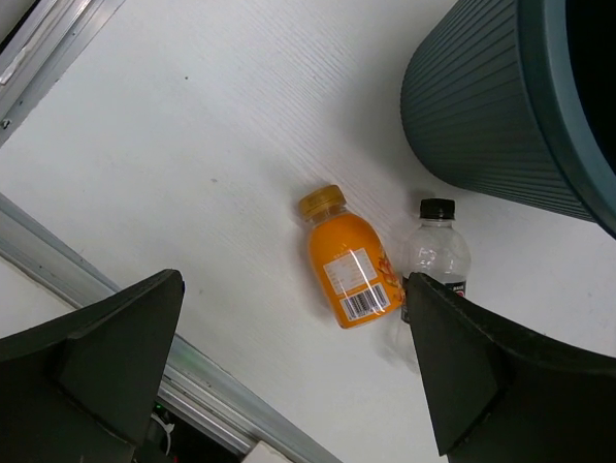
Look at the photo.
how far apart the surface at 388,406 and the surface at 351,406 The Euclidean distance from the surface at 388,406 to the surface at 351,406 measures 3.9cm.
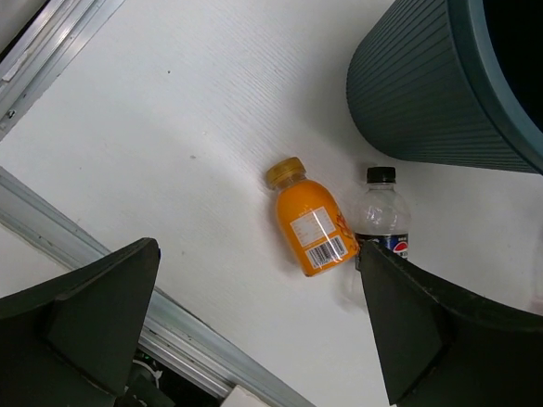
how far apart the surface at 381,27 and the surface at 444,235 The Euclidean distance from the surface at 381,27 to the surface at 444,235 measures 25.6cm.
